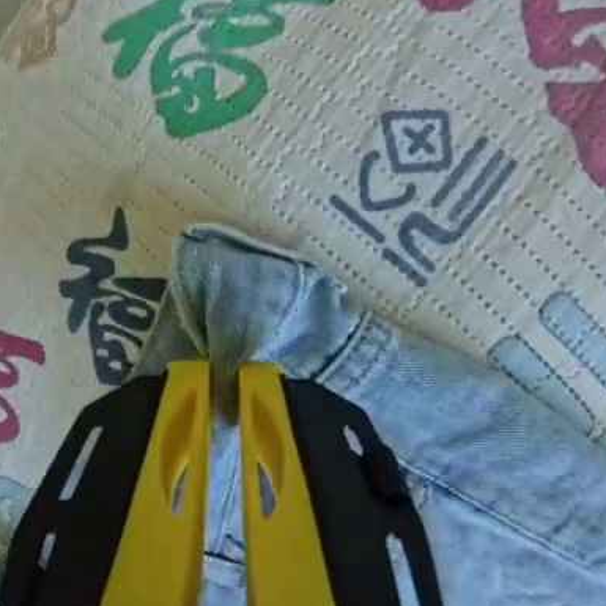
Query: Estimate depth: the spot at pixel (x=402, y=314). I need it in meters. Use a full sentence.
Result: In this image, the depth of the spot at pixel (x=402, y=314) is roughly 0.155m.
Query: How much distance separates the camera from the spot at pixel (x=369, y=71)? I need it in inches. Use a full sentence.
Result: The estimated depth of the spot at pixel (x=369, y=71) from the camera is 5.9in.
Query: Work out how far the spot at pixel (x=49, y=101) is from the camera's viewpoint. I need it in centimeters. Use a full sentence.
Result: Looking through the camera, the spot at pixel (x=49, y=101) is about 18.3cm away.
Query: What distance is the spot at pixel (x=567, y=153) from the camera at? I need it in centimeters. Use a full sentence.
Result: The estimated depth of the spot at pixel (x=567, y=153) from the camera is 13.6cm.
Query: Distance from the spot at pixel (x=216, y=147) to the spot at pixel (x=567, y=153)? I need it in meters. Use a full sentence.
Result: In the real scene, the spot at pixel (x=567, y=153) and the spot at pixel (x=216, y=147) are separated by 0.126m, point to point.
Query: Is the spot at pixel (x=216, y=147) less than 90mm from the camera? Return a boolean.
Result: False
